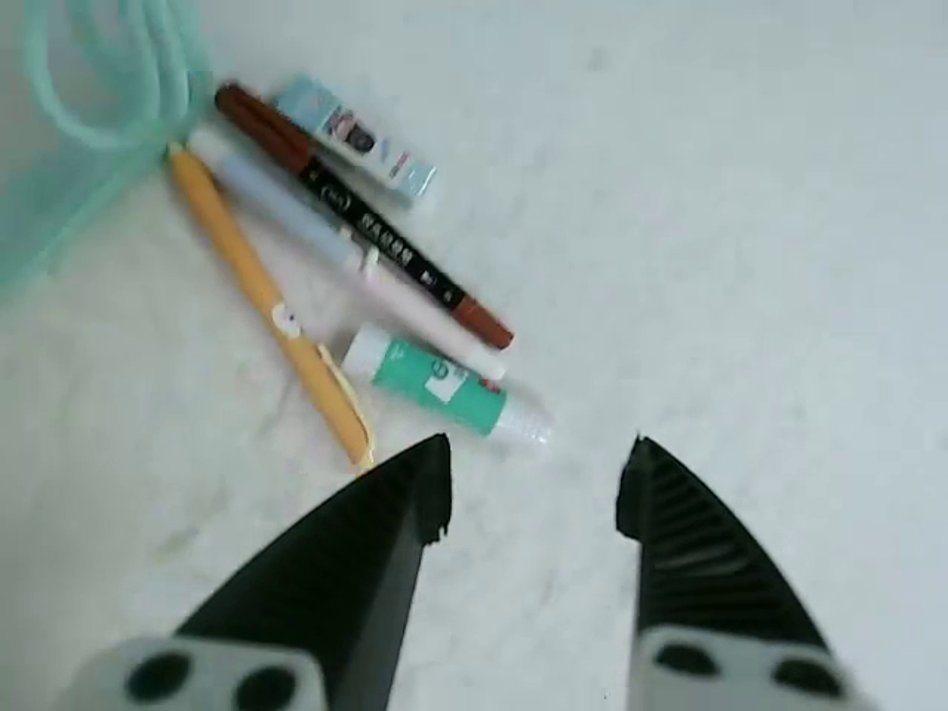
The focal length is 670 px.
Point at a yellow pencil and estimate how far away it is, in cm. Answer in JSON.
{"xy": [331, 393], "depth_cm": 24.8}
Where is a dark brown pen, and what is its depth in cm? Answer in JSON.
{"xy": [288, 144], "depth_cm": 25.0}
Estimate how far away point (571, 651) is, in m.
0.266
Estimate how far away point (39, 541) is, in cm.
23.0
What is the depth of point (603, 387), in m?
0.277
